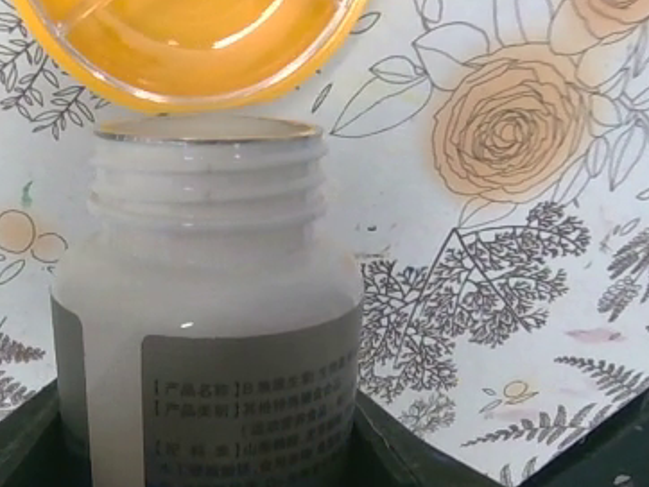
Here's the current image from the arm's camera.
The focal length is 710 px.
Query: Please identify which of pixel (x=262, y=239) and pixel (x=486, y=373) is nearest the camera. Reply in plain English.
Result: The nearer one is pixel (x=262, y=239).
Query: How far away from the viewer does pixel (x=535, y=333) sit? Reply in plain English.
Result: Estimated at 22.4 cm.
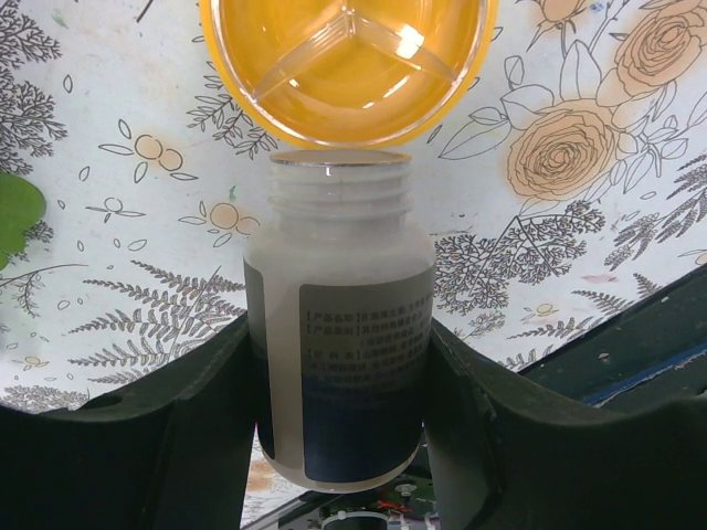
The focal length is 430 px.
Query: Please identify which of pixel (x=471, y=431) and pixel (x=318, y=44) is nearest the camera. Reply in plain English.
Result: The nearer one is pixel (x=471, y=431).
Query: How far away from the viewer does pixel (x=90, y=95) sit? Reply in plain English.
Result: Estimated at 13.4 cm.
